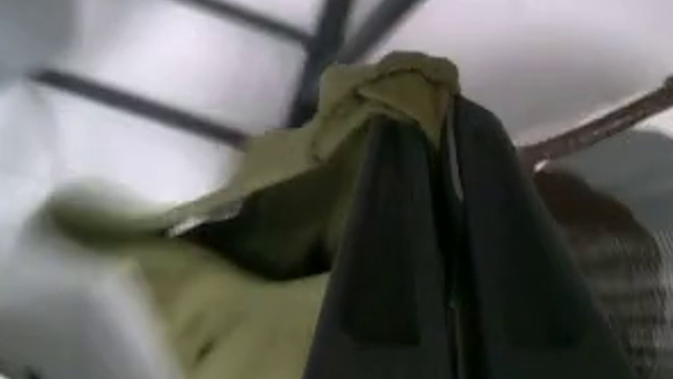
Looking at the surface at (x=434, y=12) and the surface at (x=642, y=243), the one further back is the surface at (x=434, y=12).
In camera coordinates, the surface at (x=199, y=163) has a depth of 0.840m.
The surface at (x=181, y=5) has a depth from the camera of 0.844m.
The estimated depth of the surface at (x=62, y=144) from the camera is 0.813m.
The photo places the surface at (x=58, y=348) at a depth of 0.788m.
The estimated depth of the surface at (x=345, y=35) from the camera is 0.874m.
